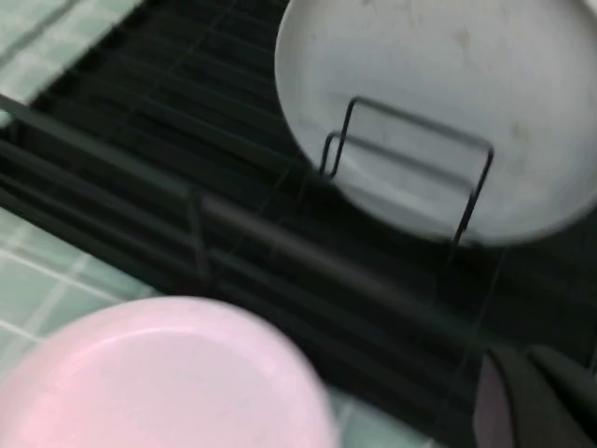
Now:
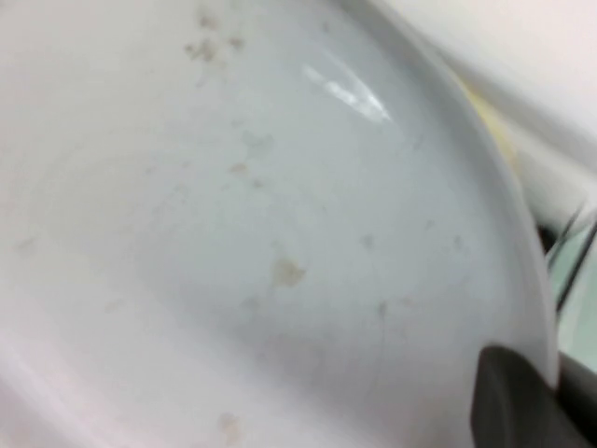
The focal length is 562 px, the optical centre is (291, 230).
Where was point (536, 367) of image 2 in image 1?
on the gripper
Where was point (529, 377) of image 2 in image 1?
on the gripper
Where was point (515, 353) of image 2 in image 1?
on the gripper
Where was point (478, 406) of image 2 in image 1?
on the gripper
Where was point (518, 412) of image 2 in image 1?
on the gripper
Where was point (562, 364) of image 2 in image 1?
on the gripper
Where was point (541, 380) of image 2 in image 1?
on the gripper
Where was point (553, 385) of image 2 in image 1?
on the gripper
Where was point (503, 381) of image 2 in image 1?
on the gripper
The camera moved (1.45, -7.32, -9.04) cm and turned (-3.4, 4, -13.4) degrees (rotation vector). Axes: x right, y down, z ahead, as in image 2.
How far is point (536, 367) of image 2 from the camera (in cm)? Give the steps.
Same point in image 1: it moves with the camera, so can't triangulate
Depth ≈ 10.2 cm
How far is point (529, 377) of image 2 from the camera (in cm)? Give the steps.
Same point in image 1: it moves with the camera, so can't triangulate
Depth ≈ 9.7 cm
